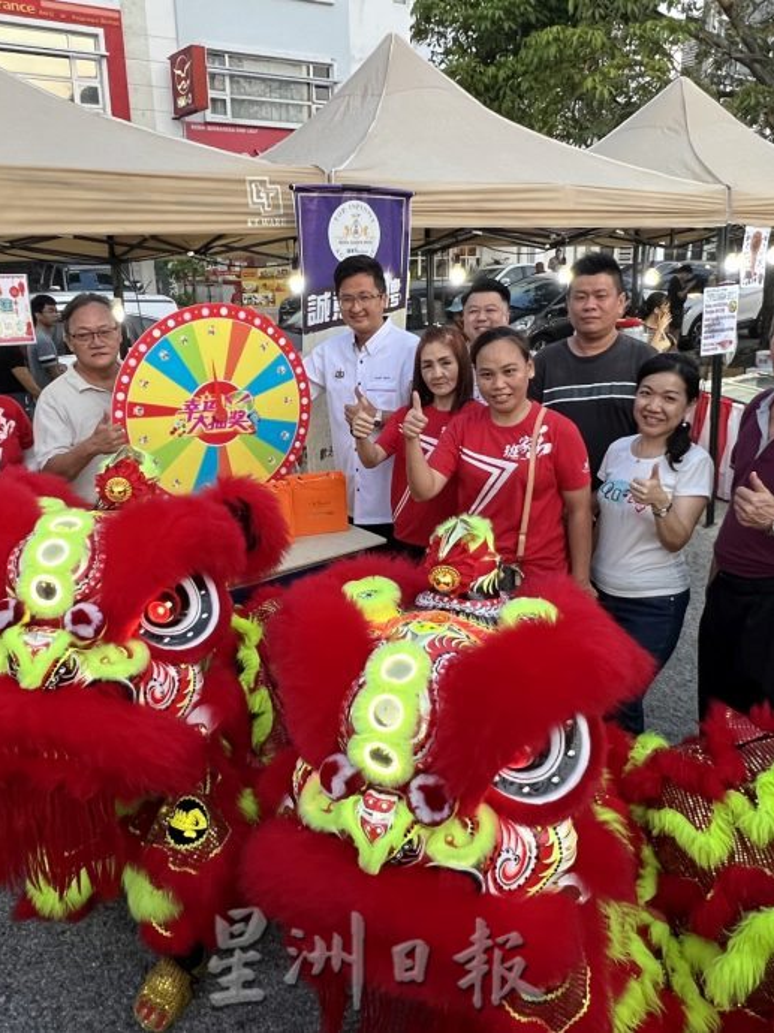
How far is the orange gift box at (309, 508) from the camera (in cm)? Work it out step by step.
Edge pixels: (268, 486), (347, 486)
Real span ≈ 31.3 cm
Span in the image = 347 - 268 = 79 px
Focal length ≈ 800 px
Depth = focal length × real span / span in the image = 800 × 31.3 / 79 = 317.0 cm
